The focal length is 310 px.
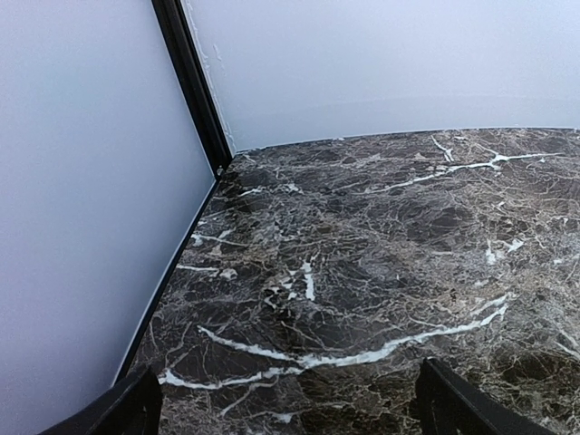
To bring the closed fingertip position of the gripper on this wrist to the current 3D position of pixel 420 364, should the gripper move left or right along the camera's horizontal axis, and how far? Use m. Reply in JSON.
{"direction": "right", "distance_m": 0.082}

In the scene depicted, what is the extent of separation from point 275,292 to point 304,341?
0.168ft

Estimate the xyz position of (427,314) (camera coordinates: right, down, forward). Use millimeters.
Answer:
(98, 65, 188)

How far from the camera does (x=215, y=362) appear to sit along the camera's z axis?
19.8 centimetres

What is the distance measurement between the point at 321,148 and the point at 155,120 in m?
0.22

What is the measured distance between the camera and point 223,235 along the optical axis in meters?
0.31

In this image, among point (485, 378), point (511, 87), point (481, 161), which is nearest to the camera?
point (485, 378)

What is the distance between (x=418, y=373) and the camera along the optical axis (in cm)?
15.9

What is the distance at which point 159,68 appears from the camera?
0.36m

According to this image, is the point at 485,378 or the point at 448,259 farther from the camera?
the point at 448,259

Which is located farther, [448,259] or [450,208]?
[450,208]

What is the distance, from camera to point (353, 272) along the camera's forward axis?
0.23 metres

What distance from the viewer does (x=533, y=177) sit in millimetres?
263

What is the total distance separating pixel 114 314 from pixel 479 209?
1.150 feet

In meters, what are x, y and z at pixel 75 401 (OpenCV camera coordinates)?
(-0.161, 0.142, 0.175)

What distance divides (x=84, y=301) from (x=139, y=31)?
1.031ft

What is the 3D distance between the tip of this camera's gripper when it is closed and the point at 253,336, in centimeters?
12.3

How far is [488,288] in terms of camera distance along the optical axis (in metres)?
0.19

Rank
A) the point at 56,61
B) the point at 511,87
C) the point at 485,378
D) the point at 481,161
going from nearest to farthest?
1. the point at 485,378
2. the point at 56,61
3. the point at 481,161
4. the point at 511,87

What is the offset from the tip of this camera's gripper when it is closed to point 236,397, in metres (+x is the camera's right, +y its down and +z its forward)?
(-0.031, 0.059, 0.081)

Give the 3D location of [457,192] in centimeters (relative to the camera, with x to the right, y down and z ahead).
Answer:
(17.5, -2.6, 27.7)

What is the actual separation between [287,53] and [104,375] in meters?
0.43

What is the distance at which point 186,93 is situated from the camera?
16.37 inches

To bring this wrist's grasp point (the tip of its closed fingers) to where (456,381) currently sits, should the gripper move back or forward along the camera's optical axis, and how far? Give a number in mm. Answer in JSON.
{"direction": "back", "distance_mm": 21}

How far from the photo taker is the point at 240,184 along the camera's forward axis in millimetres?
381

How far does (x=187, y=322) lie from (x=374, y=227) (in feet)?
0.58
